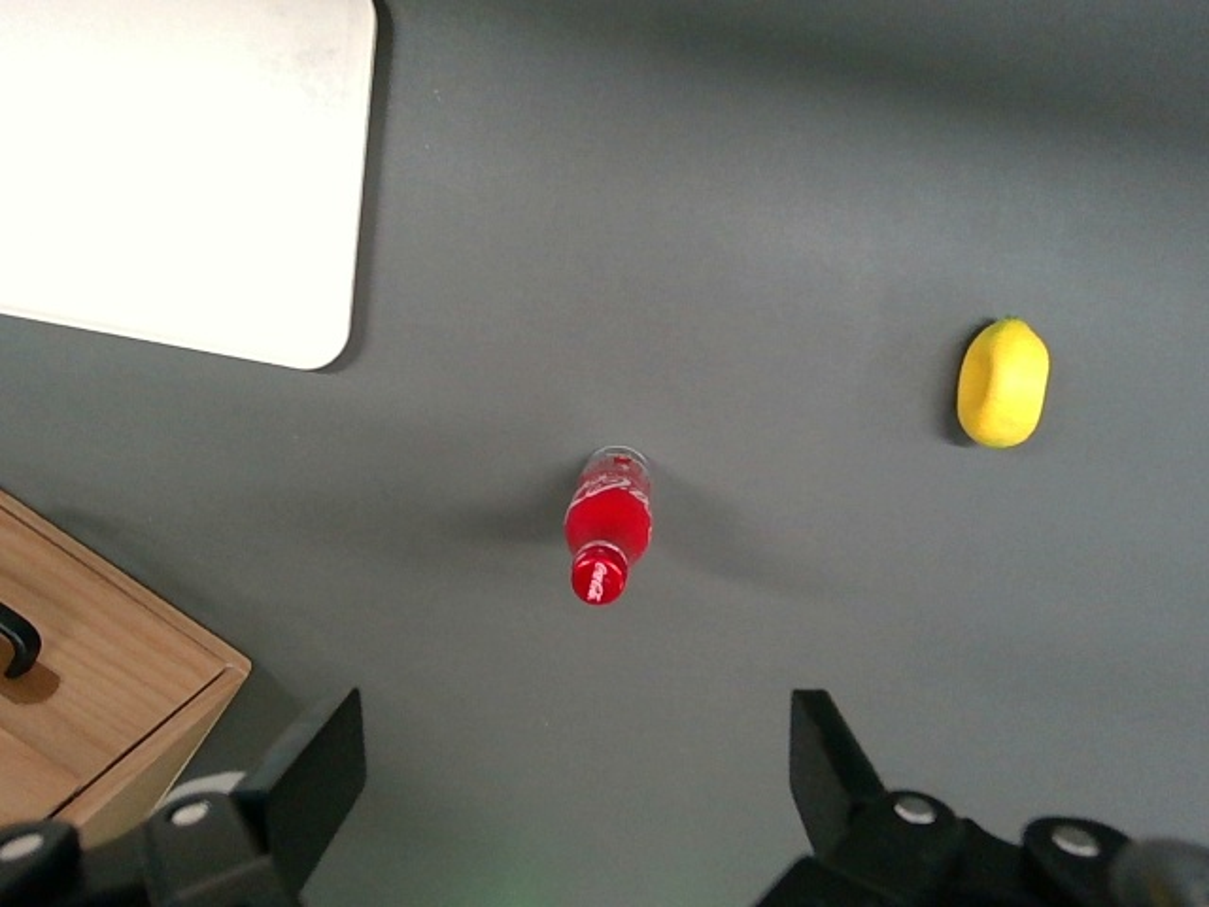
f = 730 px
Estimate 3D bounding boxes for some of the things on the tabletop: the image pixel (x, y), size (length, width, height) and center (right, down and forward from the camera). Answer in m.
1. red soda bottle: [609, 514]; [0.046, 0.042, 0.189]; [0.005, 0.031, 0.450] m
2. yellow lemon: [1004, 373]; [0.083, 0.042, 0.052]; [0.262, -0.049, 0.482] m

